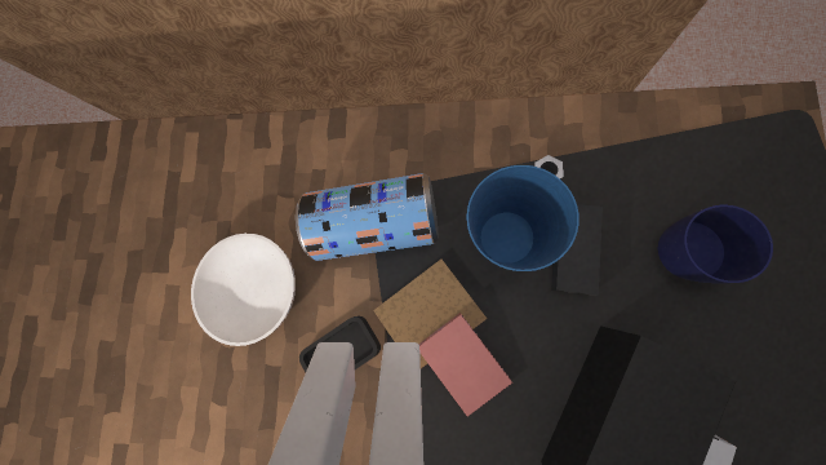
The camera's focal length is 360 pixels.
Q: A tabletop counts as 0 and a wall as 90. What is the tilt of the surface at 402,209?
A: 10 deg
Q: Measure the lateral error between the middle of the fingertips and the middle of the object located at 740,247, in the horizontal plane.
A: 23.1 cm
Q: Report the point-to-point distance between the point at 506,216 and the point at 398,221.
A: 11.4 cm
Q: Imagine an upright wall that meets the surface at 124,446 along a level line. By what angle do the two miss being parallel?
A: 90 deg
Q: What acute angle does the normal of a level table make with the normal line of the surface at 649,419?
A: 0 deg
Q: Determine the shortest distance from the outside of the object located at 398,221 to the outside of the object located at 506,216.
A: 3.2 cm
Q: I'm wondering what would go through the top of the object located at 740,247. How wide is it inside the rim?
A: 5.8 cm
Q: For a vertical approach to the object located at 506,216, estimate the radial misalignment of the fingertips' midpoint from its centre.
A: 9.5 cm
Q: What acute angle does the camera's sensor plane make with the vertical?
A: 77 deg
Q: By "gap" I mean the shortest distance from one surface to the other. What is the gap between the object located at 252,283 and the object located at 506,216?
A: 17.8 cm
